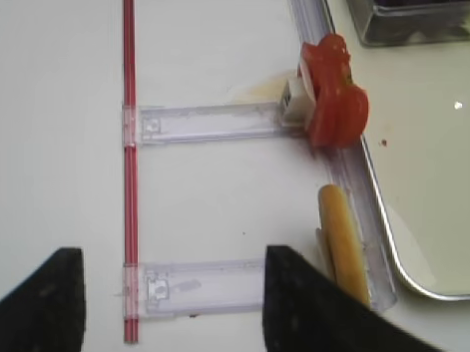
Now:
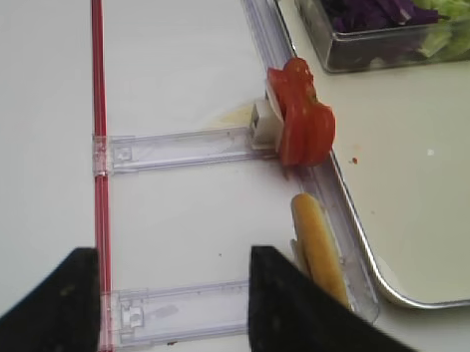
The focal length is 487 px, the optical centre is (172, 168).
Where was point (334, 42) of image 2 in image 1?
[374, 16]
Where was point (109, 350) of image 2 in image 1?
[135, 319]
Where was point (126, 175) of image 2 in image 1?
[154, 147]
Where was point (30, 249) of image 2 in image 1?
[60, 218]
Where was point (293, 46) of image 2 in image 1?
[331, 15]
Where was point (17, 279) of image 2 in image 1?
[48, 247]
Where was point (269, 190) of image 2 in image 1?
[296, 170]
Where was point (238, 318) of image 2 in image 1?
[258, 296]
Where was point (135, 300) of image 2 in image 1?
[160, 273]
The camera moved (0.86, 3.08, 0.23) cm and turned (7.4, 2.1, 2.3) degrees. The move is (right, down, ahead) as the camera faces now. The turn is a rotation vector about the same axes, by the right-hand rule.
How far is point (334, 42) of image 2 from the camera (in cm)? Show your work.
Same point in image 1: (374, 16)
Lens distortion: small
Corrected for the turn = (374, 16) rotated by (-7.4, -2.1, -2.3) degrees = (343, 77)
Shift in y = 77 - 42 = 35 px
Pixels from centre = 77 - 168 = -91 px
Depth = (focal length × move down - pixels from centre × move ahead) / shift = (487 × 3.08 - (-91) × 0.23) / 35 = (1499.96 - (-20.93)) / 35 = 1520.89 / 35 = 43.5 cm
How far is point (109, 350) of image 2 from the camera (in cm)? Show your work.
Same point in image 1: (135, 319)
Lens distortion: small
Corrected for the turn = (135, 319) rotated by (-7.4, -2.1, -2.3) degrees = (122, 394)
Shift in y = 394 - 350 = 44 px
Pixels from centre = 394 - 168 = 226 px
Depth = (focal length × move down - pixels from centre × move ahead) / shift = (487 × 3.08 - 226 × 0.23) / 44 = (1499.96 - 51.98) / 44 = 1447.98 / 44 = 32.9 cm
